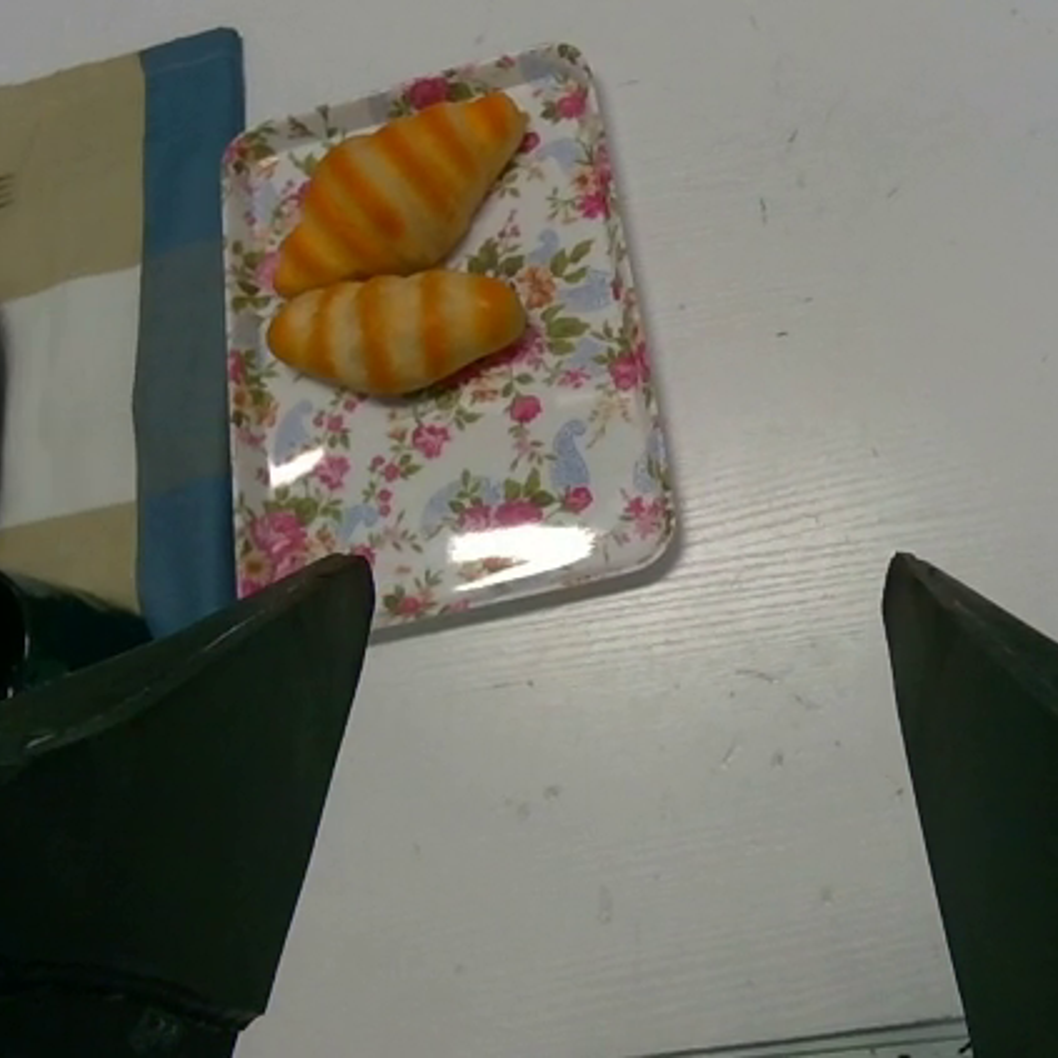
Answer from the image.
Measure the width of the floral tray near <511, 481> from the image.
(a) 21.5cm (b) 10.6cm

a

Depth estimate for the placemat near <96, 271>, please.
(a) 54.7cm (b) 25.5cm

a

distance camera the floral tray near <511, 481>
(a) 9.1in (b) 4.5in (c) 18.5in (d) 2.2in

c

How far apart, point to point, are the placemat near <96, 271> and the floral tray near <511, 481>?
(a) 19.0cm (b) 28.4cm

b

